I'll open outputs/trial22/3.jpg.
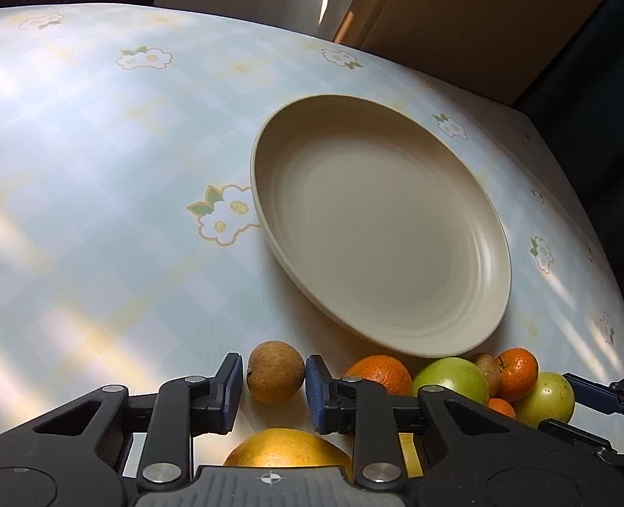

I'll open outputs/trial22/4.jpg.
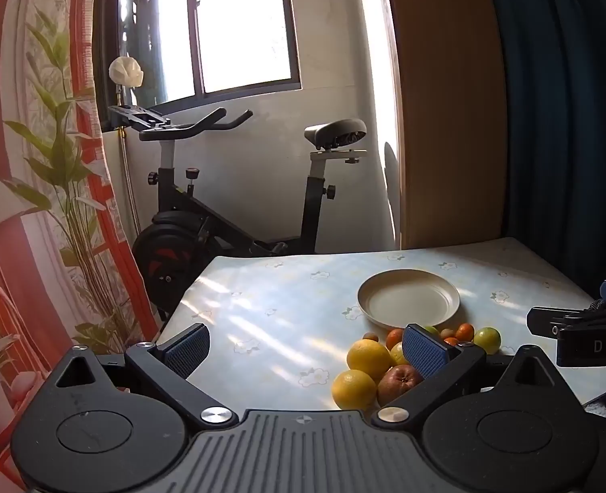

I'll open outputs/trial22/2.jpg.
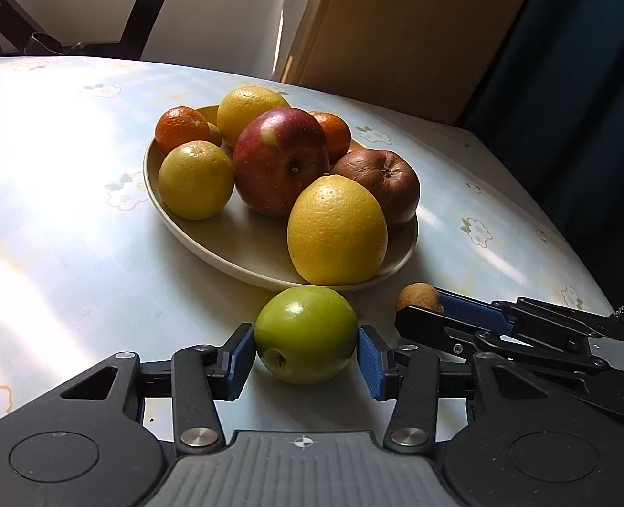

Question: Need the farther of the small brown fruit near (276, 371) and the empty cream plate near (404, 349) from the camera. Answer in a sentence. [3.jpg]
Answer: The more distant is the empty cream plate.

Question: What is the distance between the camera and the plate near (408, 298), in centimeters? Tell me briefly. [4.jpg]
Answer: Close to 55.8 cm.

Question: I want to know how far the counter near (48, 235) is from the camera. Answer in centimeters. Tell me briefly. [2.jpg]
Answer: Approximately 16.9 cm.

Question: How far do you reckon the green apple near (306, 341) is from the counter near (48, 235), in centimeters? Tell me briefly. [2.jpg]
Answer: About 16.4 cm apart.

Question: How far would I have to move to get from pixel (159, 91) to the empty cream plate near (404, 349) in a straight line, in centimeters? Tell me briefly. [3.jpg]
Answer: About 23.3 cm.

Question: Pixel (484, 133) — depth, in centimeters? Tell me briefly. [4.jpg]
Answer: Estimated at 65.5 cm.

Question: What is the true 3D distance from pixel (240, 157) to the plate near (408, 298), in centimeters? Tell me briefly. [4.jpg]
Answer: Best guess: 103.5 cm.

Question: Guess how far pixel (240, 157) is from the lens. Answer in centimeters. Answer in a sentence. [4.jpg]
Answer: I'd estimate 131.3 cm.

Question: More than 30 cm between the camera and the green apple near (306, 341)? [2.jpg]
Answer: No.

